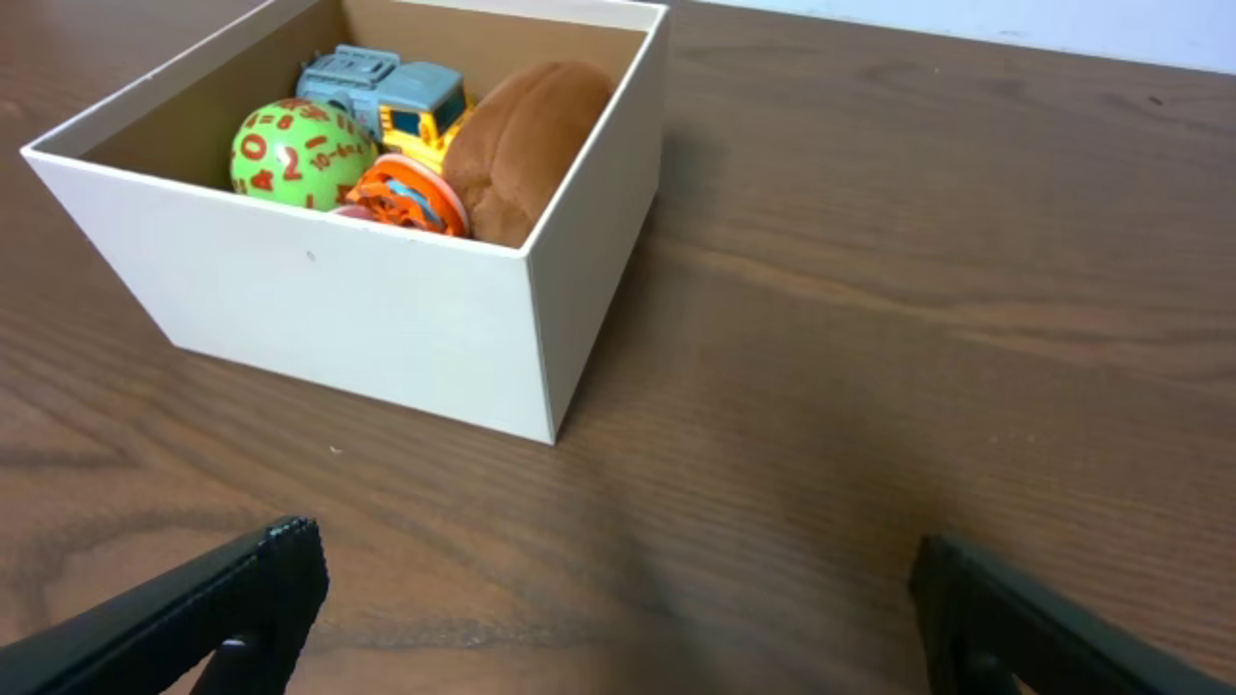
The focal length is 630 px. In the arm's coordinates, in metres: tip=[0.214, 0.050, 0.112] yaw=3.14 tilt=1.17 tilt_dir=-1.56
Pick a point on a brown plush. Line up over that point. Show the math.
Brown plush: pixel (526, 132)
Spot straight below the gripper: below the picture
Error right in the picture ≈ -0.039 m
Error up in the picture ≈ 0.203 m
Picture right, in the arm's axes = (cos(yaw), sin(yaw)) = (cos(3.14), sin(3.14)) = (-1.000, 0.002)
Picture up, in the arm's axes = (-sin(yaw), cos(yaw)) = (-0.002, -1.000)
Move = error right * picture right + error up * picture up = -0.039 * (-1.000, 0.002) + 0.203 * (-0.002, -1.000) = (0.039, -0.203) m
New position = tip + move = (0.214, 0.050) + (0.039, -0.203) = (0.253, -0.153) m
Distance to move = sqrt(0.039^2 + (-0.203)^2) = 0.207 m
Lined up before moving (within 0.02 m)? 0.207 >= 0.02, so no
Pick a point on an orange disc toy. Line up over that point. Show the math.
Orange disc toy: pixel (400, 192)
Spot straight below the gripper: below the picture
Error right in the picture ≈ -0.092 m
Error up in the picture ≈ 0.185 m
Picture right, in the arm's axes = (cos(yaw), sin(yaw)) = (cos(3.14), sin(3.14)) = (-1.000, 0.002)
Picture up, in the arm's axes = (-sin(yaw), cos(yaw)) = (-0.002, -1.000)
Move = error right * picture right + error up * picture up = -0.092 * (-1.000, 0.002) + 0.185 * (-0.002, -1.000) = (0.092, -0.185) m
New position = tip + move = (0.214, 0.050) + (0.092, -0.185) = (0.306, -0.135) m
Distance to move = sqrt(0.092^2 + (-0.185)^2) = 0.207 m
Lined up before moving (within 0.02 m)? 0.207 >= 0.02, so no
